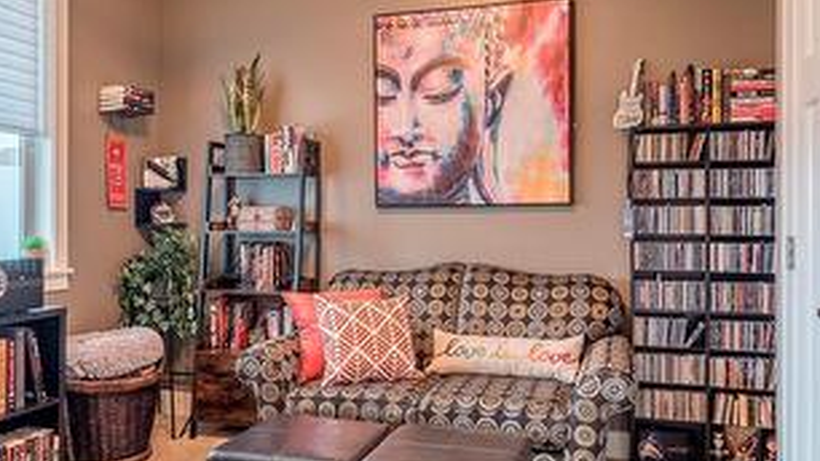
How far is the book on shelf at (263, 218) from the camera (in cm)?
383.4
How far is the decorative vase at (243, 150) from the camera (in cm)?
383.2
